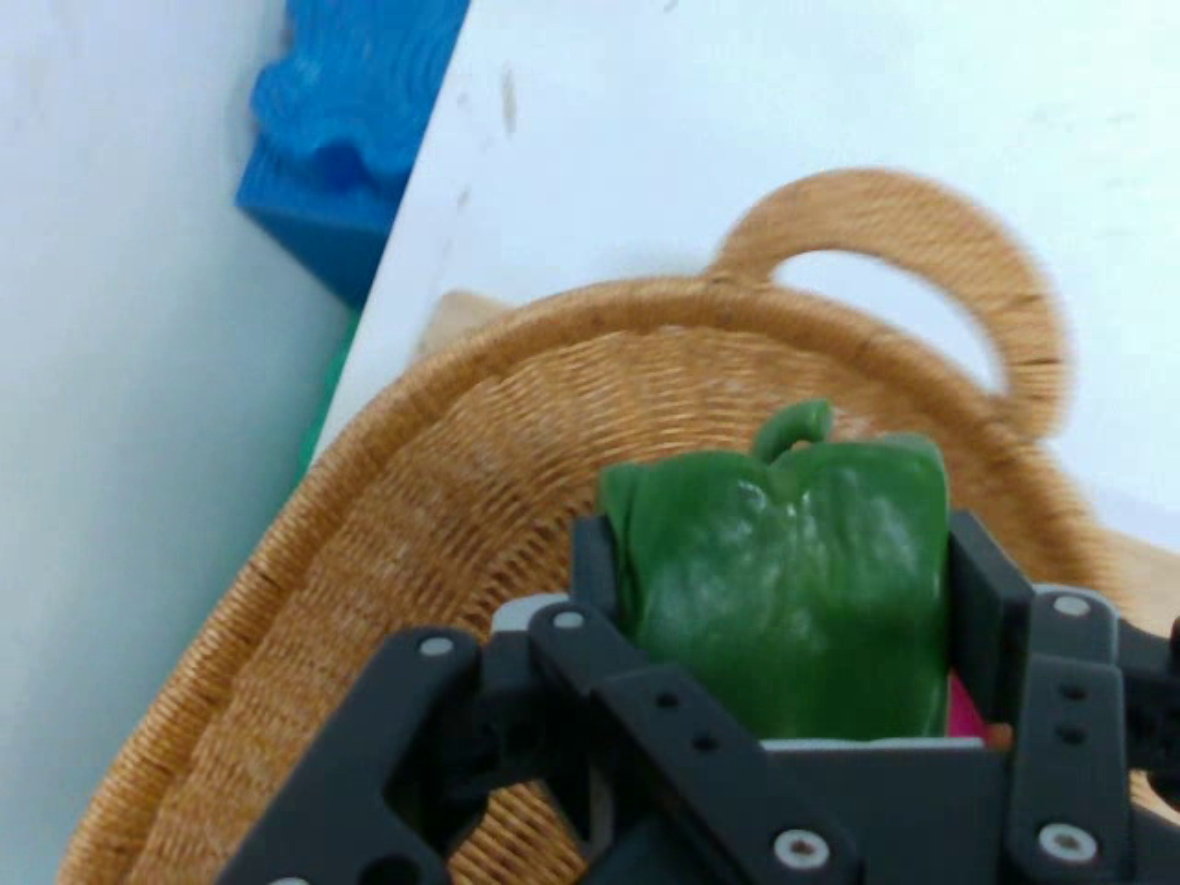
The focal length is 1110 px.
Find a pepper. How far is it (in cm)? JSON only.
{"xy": [784, 579], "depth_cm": 17.0}
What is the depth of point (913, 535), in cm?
17.3
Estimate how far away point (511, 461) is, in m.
0.399
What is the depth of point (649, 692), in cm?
11.8
